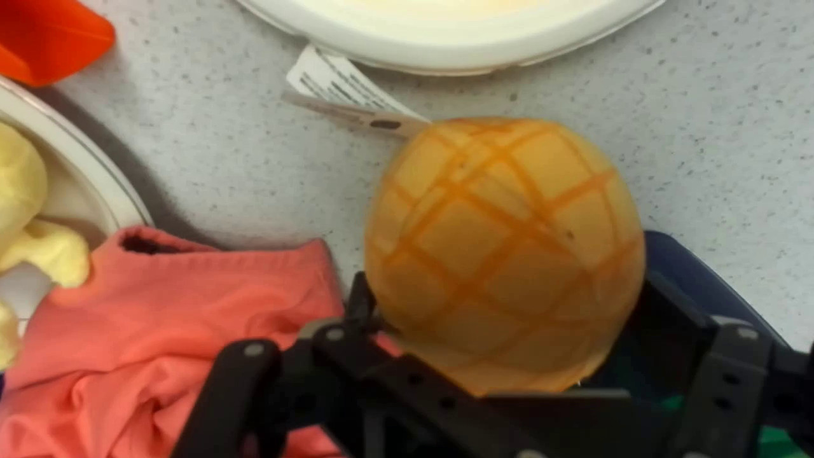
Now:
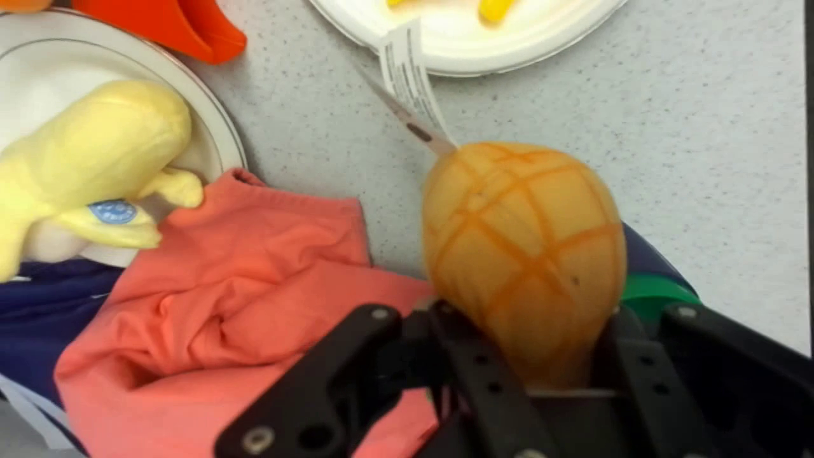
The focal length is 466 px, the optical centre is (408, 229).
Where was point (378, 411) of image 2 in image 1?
on the gripper
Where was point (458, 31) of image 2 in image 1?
out of view
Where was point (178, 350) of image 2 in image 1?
[98, 450]
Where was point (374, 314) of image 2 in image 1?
on the gripper
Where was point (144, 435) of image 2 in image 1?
out of view
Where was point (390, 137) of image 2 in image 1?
[358, 160]
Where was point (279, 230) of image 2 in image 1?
[215, 294]
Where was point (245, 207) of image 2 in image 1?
[154, 277]
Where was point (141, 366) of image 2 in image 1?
out of view
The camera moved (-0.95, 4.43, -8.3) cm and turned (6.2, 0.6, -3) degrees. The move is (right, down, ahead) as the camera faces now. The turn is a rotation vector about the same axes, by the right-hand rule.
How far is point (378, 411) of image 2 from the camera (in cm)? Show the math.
In image 1: it moves with the camera, so can't triangulate
Depth ≈ 12.1 cm
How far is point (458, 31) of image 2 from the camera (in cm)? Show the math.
In image 1: out of view, so can't triangulate
Depth ≈ 22.1 cm
